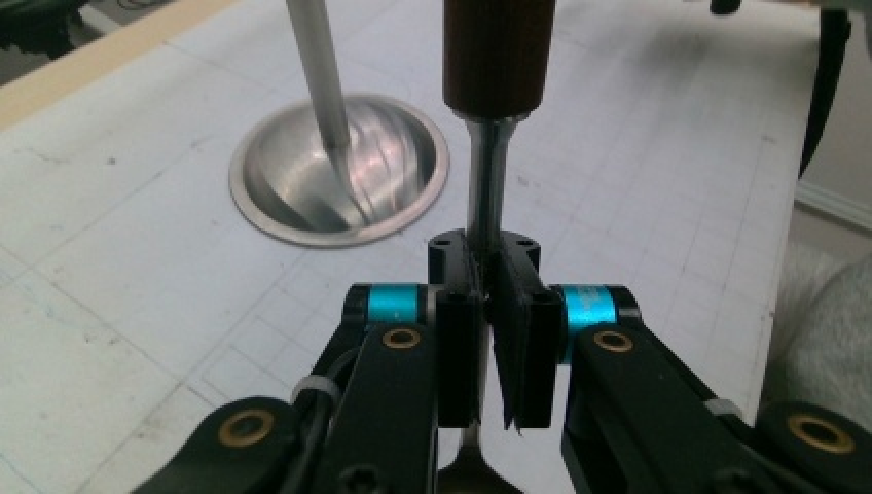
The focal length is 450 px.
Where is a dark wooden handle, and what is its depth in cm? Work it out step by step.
Location: (498, 29)
Edge pixels: (445, 59), (546, 59)
Size in the image = 546 − 445 = 101 px
Real size ≈ 2.0 cm
Depth = focal length × real size ÷ size in the image = 450 × 2.0 ÷ 101 = 8.9 cm
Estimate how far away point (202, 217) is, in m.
0.279
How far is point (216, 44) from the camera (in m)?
0.393
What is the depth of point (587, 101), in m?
0.354
